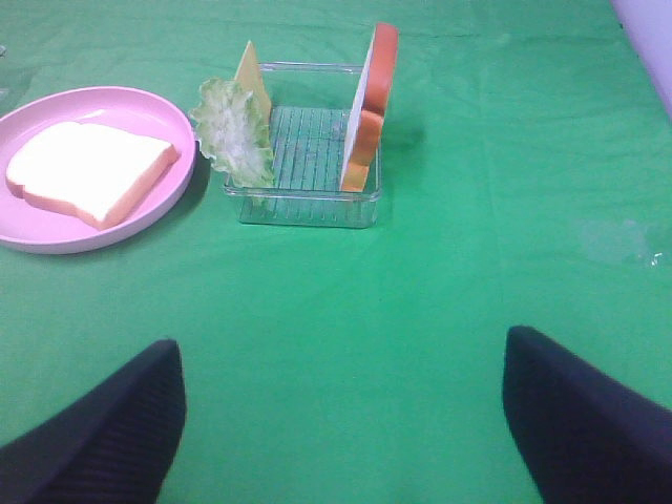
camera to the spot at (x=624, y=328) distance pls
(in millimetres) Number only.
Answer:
401
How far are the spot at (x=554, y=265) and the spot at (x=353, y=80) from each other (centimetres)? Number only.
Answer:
29.4
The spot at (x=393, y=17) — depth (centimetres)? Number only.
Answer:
70.0
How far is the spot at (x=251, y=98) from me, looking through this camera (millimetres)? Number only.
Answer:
483
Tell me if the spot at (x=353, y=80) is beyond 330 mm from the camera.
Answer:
Yes
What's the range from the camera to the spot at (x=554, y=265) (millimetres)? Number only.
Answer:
439
